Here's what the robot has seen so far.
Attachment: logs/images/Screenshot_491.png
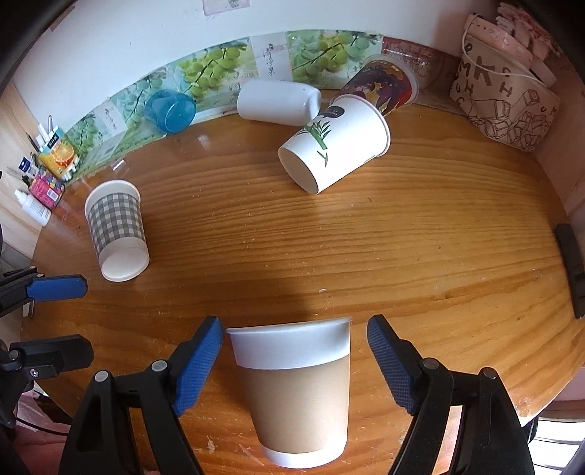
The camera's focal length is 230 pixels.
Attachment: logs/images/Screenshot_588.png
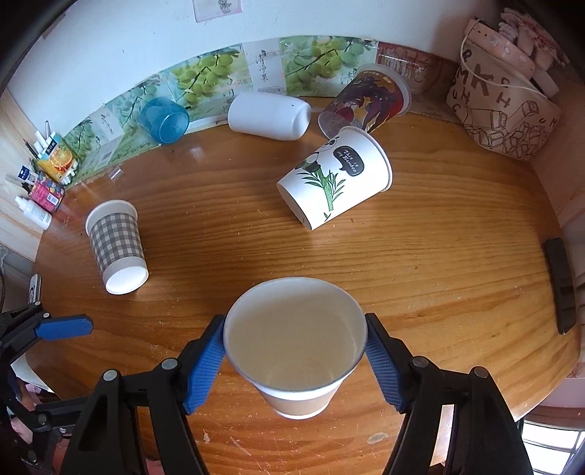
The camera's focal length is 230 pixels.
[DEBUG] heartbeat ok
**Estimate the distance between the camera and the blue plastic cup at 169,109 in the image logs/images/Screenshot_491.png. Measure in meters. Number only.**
0.228

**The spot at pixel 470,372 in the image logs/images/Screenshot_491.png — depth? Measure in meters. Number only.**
0.127

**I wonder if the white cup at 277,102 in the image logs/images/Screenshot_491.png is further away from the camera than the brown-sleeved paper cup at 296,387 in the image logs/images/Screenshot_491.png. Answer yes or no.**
yes

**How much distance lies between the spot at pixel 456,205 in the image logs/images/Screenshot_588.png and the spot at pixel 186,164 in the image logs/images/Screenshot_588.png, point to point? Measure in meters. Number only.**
0.348

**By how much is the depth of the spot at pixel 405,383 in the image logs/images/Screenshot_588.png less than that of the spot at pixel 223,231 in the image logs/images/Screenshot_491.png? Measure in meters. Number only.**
0.133

